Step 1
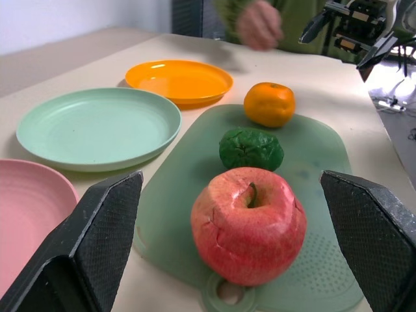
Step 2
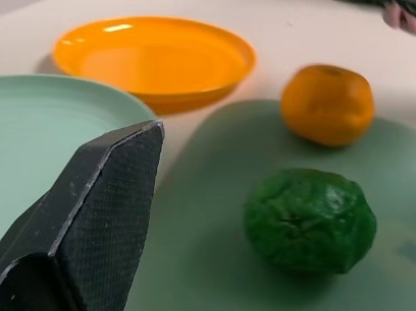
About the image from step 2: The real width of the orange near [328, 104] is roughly 71 mm.
